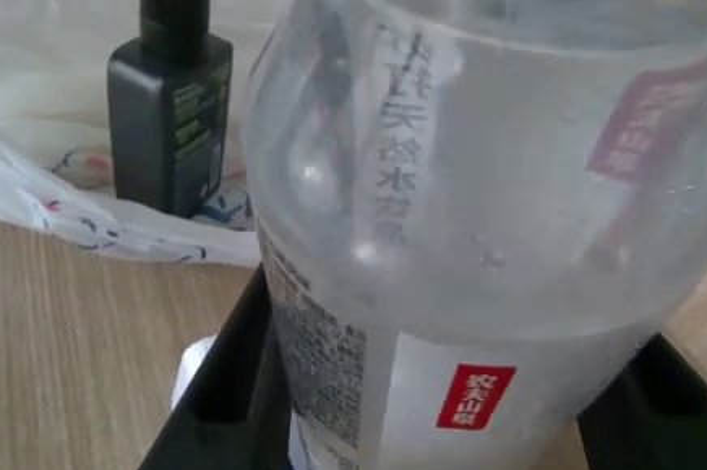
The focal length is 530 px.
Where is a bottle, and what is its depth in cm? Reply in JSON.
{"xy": [169, 76], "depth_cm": 25.4}
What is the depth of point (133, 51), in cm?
25.5
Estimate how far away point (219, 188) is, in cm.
35.8
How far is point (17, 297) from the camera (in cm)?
26.6
